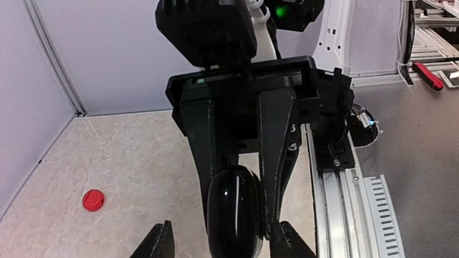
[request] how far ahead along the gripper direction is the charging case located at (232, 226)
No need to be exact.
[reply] Roughly 1 cm.
